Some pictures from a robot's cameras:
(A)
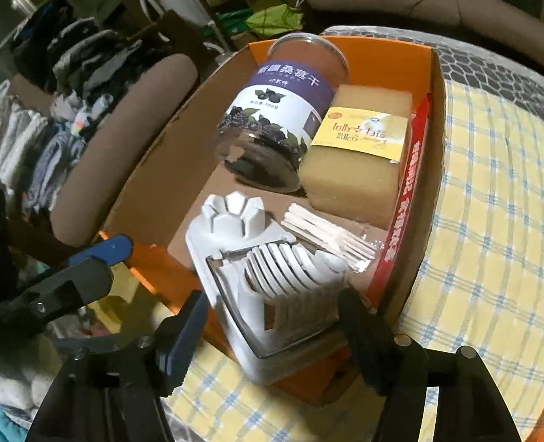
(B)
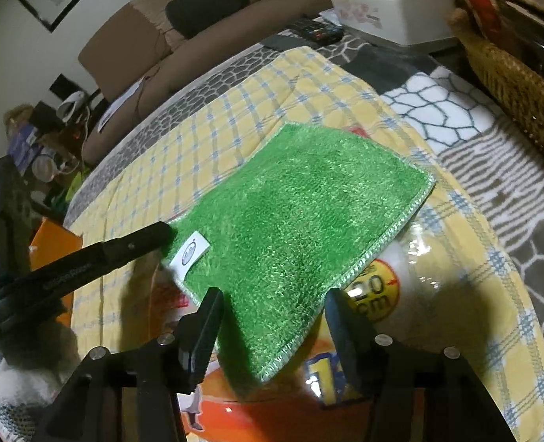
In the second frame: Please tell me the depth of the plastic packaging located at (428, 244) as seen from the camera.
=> Approximately 12.1 centimetres
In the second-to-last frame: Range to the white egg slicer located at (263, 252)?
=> Approximately 14.5 centimetres
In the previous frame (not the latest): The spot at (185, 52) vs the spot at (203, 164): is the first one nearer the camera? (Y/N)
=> N
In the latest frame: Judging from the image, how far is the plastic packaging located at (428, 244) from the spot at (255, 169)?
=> Approximately 13.7 centimetres
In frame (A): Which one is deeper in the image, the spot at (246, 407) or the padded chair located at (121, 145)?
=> The padded chair located at (121, 145)
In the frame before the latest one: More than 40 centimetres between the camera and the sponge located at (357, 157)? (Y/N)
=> N
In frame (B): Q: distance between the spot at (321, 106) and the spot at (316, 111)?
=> Approximately 1.0 centimetres
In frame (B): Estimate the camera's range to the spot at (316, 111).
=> Approximately 22.0 centimetres
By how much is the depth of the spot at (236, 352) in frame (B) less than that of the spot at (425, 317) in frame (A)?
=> 3.9 centimetres
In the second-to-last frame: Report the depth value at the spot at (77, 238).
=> Approximately 53.2 centimetres
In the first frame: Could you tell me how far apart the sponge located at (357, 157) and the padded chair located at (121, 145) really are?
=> Approximately 66.4 centimetres
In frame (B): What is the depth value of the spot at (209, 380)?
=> Approximately 12.0 centimetres
